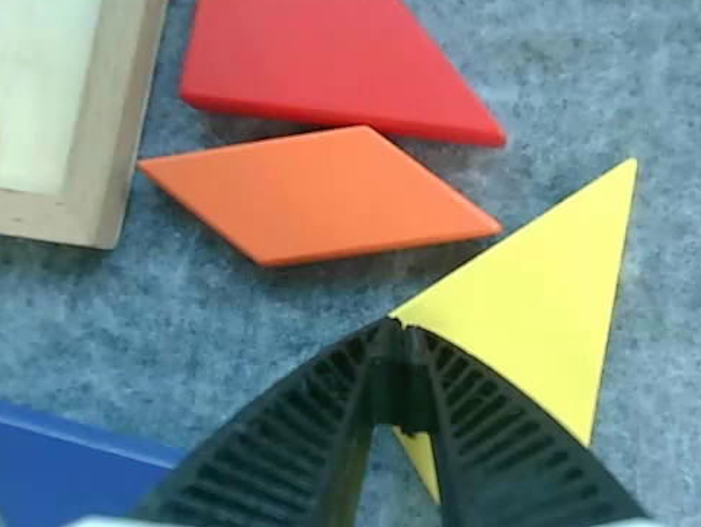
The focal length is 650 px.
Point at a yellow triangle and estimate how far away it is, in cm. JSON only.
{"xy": [544, 287], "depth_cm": 12.7}
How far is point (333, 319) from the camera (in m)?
0.136
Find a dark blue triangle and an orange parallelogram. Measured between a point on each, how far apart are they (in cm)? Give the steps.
Dark blue triangle: at (50, 468), depth ~ 12.5 cm
Orange parallelogram: at (319, 192), depth ~ 13.0 cm
Difference across the image ~ 7.3 cm
Depth difference = 13.0 - 12.5 = 0.5 cm
Total distance = sqrt(difference across the image**2 + depth difference**2) = sqrt(7.3**2 + 0.5**2) = 7.3 cm
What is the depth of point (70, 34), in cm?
13.7
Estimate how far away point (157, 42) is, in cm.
14.1
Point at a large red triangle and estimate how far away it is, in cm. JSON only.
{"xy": [313, 26], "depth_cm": 13.4}
